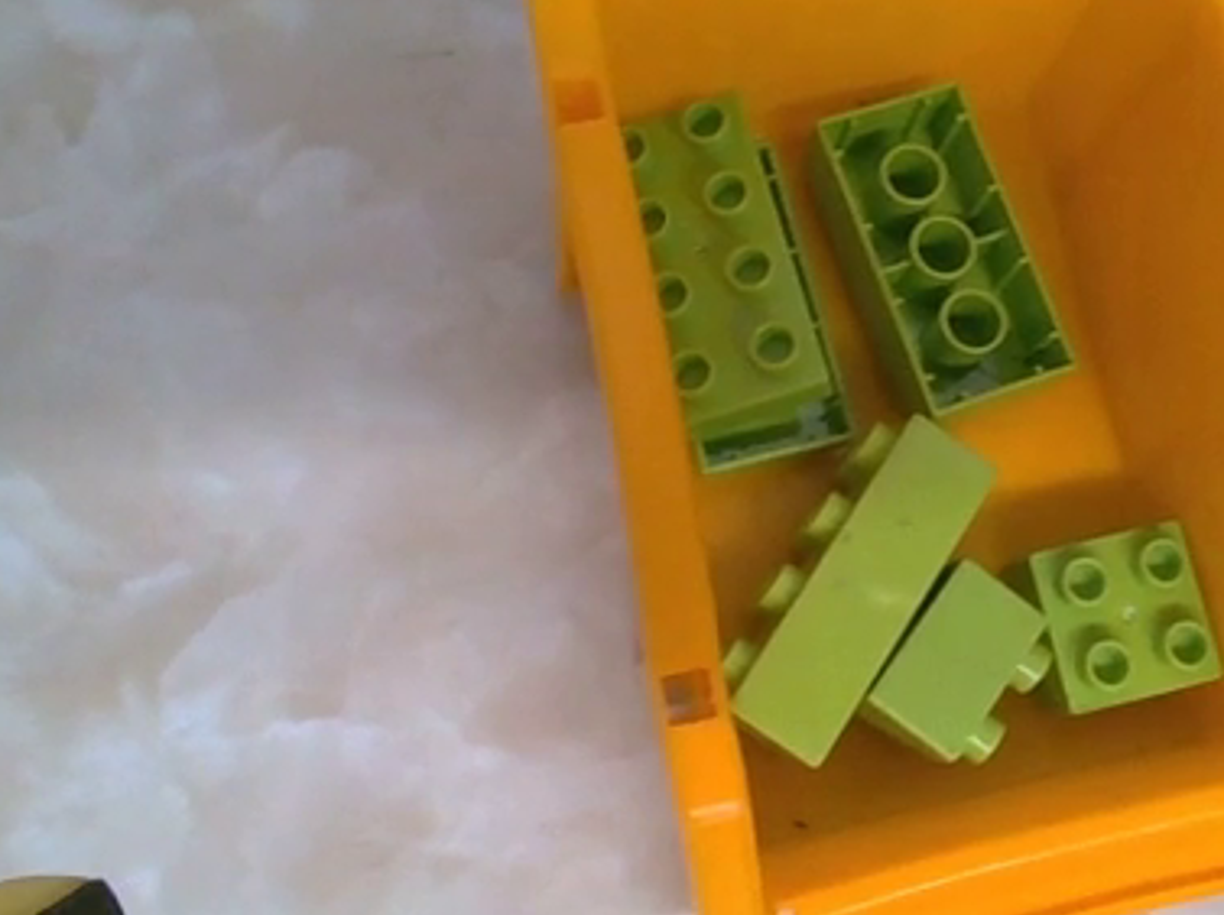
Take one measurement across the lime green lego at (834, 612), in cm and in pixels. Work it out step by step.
Physical size ≈ 6.3 cm
Opposite edges: (759, 735), (944, 434)
Apparent size = √((944 - 759)² + (735 - 434)²) = 353 px
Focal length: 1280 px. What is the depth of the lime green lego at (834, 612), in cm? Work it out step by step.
Distance from the camera = focal length × physical size / apparent size = 1280 × 6.3 / 353 = 22.8 cm
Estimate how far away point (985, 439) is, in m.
0.265
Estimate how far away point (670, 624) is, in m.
0.178
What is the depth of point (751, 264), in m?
0.240
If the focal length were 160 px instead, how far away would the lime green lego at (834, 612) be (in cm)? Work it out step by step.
Distance from the camera = focal length × physical size / apparent size = 160 × 6.3 / 353 = 2.9 cm
